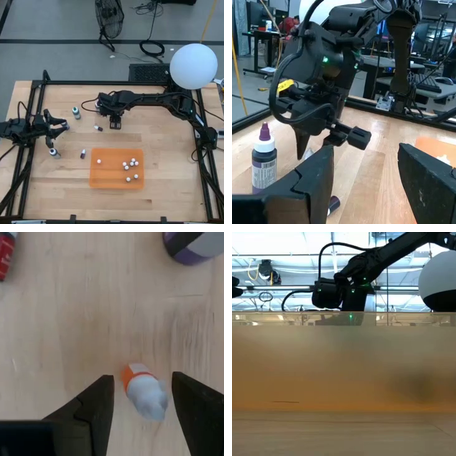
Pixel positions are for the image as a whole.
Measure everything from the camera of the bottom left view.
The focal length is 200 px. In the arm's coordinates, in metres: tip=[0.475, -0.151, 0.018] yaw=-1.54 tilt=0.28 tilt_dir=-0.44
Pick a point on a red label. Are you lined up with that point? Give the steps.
Red label: pixel (2, 258)
Spot straight below the gripper: (144, 379)
Gap right in the picture: about -0.069 m
Gap up in the picture: about 0.060 m
Picture right, in the arm's axes = (cos(yaw), sin(yaw)) = (cos(-1.54), sin(-1.54)) = (0.031, -1.000)
Picture up, in the arm's axes = (-sin(yaw), cos(yaw)) = (1.000, 0.031)
Move = gap right * picture right + gap up * picture up = -0.069 * (0.031, -1.000) + 0.060 * (1.000, 0.031) = (0.058, 0.071) m
New position = tip + move = (0.475, -0.151) + (0.058, 0.071) = (0.533, -0.080) m
Length of the move = sqrt(0.058^2 + 0.071^2) = 0.092 m
Lined up (within 0.02 m)? 0.092 >= 0.02, so no
